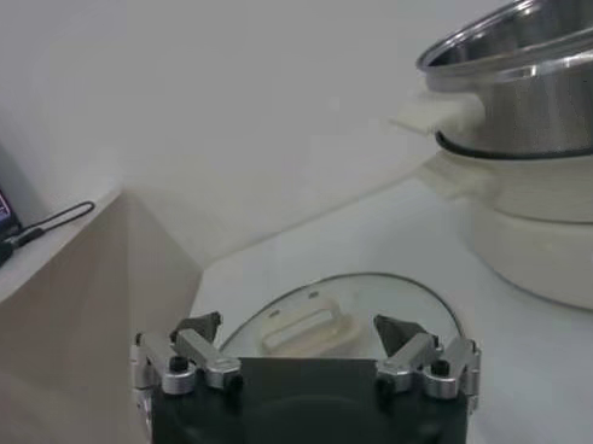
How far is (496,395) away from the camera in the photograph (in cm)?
30.3

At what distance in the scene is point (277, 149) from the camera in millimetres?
662

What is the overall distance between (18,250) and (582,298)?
610 mm

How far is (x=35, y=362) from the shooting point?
811 millimetres

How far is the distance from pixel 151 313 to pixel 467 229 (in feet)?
1.986

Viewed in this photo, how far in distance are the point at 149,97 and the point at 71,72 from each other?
12.2 centimetres

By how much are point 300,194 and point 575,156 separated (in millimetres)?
471

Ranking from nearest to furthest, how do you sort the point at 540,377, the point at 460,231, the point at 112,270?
the point at 540,377 → the point at 460,231 → the point at 112,270

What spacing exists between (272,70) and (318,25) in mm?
93

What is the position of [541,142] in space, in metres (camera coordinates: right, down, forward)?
(0.164, -0.053, 0.270)

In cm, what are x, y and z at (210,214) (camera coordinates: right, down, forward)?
(-15.4, -1.4, 70.6)

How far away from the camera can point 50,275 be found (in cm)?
73.3

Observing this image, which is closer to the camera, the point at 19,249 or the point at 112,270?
the point at 19,249

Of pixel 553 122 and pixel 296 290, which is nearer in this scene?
pixel 553 122

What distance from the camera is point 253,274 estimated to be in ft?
2.054

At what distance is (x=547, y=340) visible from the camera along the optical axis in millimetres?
324

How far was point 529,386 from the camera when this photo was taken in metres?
0.299

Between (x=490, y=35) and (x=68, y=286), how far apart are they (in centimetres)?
78.7

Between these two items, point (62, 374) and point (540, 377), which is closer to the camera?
point (540, 377)

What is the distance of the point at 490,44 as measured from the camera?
0.414 m

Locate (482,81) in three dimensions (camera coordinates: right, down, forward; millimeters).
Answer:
(129, -97, 278)

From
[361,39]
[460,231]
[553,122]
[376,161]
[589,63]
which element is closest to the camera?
[589,63]

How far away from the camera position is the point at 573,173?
0.268 metres
